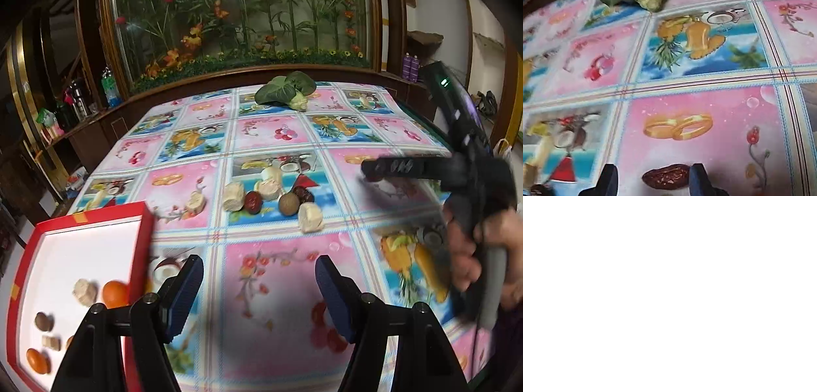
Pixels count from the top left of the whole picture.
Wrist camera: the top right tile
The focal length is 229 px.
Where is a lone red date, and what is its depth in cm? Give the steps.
Location: (666, 177)
Edge pixels: (664, 166), (669, 190)
Size in the image = sqrt((669 - 664)^2 + (190 - 166)^2) = 25 px
Actual size ≈ 1.5 cm
Depth = focal length * actual size / size in the image = 229 * 1.5 / 25 = 13.7 cm
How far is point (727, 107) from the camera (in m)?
0.166
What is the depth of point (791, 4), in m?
0.218
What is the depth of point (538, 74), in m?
0.316
